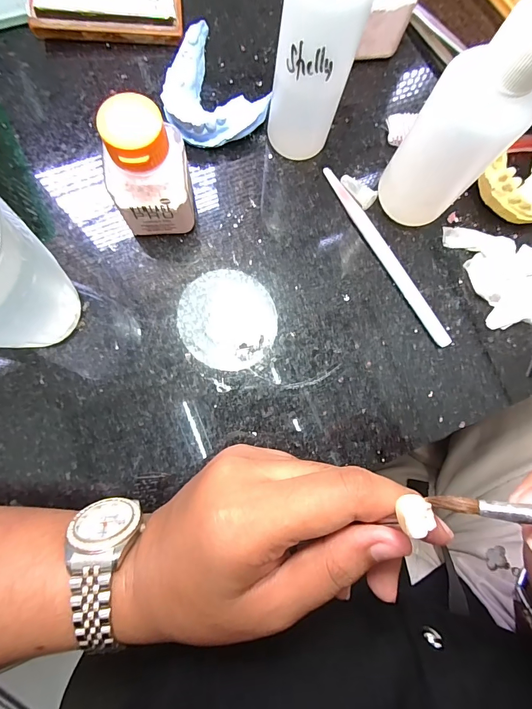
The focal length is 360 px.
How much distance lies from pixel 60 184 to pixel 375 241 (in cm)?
20.5

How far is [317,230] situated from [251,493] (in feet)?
0.582

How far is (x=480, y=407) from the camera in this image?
9.03 inches

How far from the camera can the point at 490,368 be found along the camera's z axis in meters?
0.233

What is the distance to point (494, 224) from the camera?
0.249 m

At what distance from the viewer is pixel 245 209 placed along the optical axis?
0.236 metres

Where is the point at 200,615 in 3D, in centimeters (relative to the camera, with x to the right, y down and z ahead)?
(-2.3, 9.1, 12.6)

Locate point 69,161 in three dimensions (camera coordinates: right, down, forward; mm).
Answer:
(-126, -124, 233)

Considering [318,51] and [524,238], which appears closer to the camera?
[318,51]

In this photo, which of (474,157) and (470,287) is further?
(470,287)

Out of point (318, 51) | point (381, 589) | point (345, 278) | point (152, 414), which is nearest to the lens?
point (381, 589)

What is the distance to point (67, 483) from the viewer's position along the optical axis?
0.670 feet

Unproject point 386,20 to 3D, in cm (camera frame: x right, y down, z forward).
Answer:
(7.6, -21.2, 23.0)

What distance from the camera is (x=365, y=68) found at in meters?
0.259

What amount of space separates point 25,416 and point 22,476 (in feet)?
0.107

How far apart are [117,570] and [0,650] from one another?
0.158ft

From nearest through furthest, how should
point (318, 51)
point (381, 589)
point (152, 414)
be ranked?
1. point (381, 589)
2. point (318, 51)
3. point (152, 414)

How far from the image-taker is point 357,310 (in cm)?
23.3

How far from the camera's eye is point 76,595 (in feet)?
0.461

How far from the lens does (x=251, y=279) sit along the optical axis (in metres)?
0.230

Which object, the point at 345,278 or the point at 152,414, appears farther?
the point at 345,278

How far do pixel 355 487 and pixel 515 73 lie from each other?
16.9 cm

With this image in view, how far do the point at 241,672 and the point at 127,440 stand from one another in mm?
125
